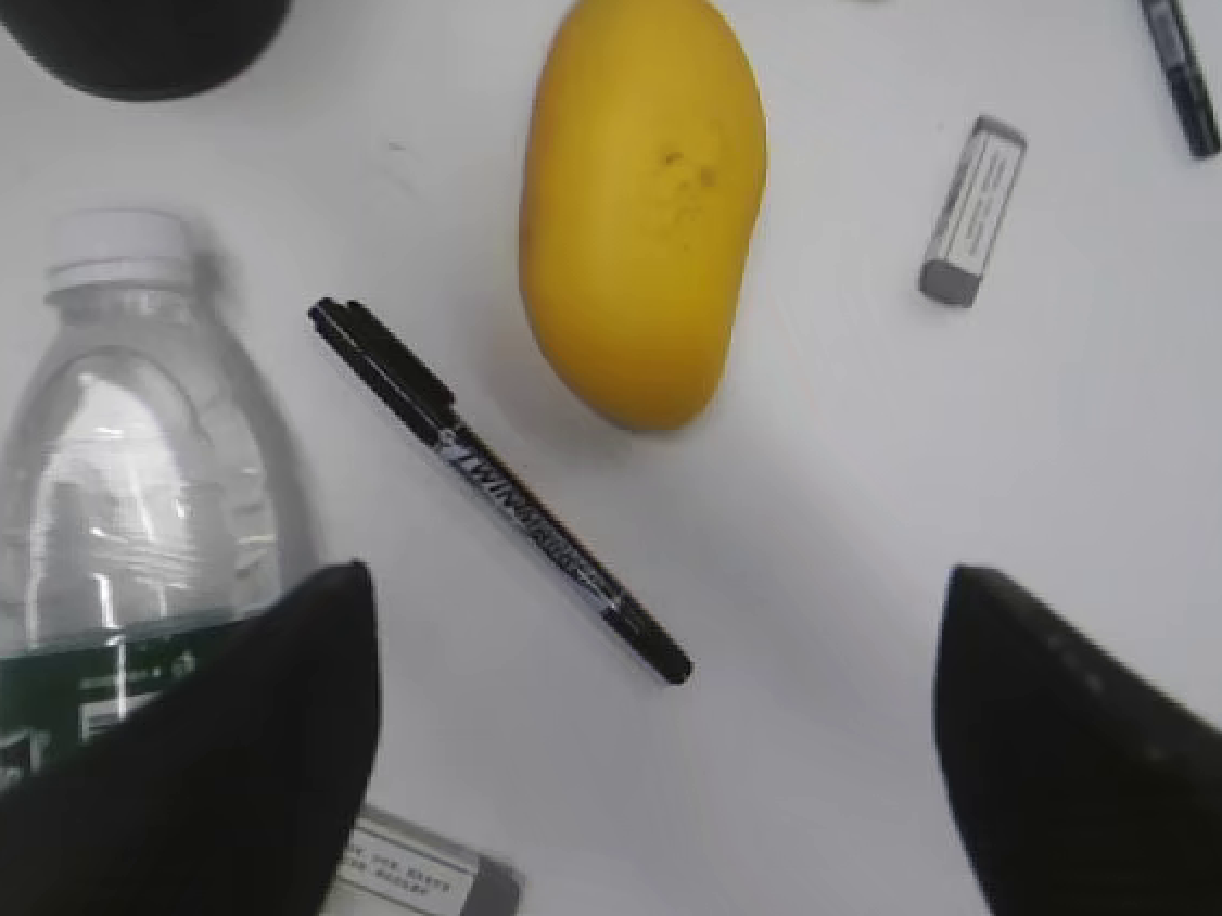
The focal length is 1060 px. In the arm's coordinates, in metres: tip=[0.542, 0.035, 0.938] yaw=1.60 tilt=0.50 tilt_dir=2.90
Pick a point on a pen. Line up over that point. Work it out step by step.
Pen: at (500, 489)
Spot straight below the gripper: (554, 562)
Offset right in the image ~ -0.014 m
Offset up in the image ~ 0.019 m
Image right, in the arm's axes = (cos(yaw), sin(yaw)) = (cos(1.60), sin(1.60)) = (-0.029, 1.000)
Image up, in the arm's axes = (-sin(yaw), cos(yaw)) = (-1.000, -0.029)
Move = offset right * image right + offset up * image up = -0.014 * (-0.029, 1.000) + 0.019 * (-1.000, -0.029) = (-0.019, -0.015) m
Goal = tip + move = (0.542, 0.035) + (-0.019, -0.015) = (0.523, 0.020) m
Length of the move = sqrt((-0.019)**2 + (-0.015)**2) = 0.024 m
Lined up before moving (within 0.02 m)? 0.024 >= 0.02, so no
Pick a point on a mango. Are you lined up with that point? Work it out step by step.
Mango: at (643, 189)
Spot straight below the gripper: (554, 562)
Offset right in the image ~ 0.017 m
Offset up in the image ~ 0.089 m
Image right, in the arm's axes = (cos(yaw), sin(yaw)) = (cos(1.60), sin(1.60)) = (-0.029, 1.000)
Image up, in the arm's axes = (-sin(yaw), cos(yaw)) = (-1.000, -0.029)
Move = offset right * image right + offset up * image up = 0.017 * (-0.029, 1.000) + 0.089 * (-1.000, -0.029) = (-0.089, 0.014) m
Goal = tip + move = (0.542, 0.035) + (-0.089, 0.014) = (0.453, 0.049) m
Length of the move = sqrt((-0.089)**2 + 0.014**2) = 0.090 m
Lined up (within 0.02 m)? 0.090 >= 0.02, so no
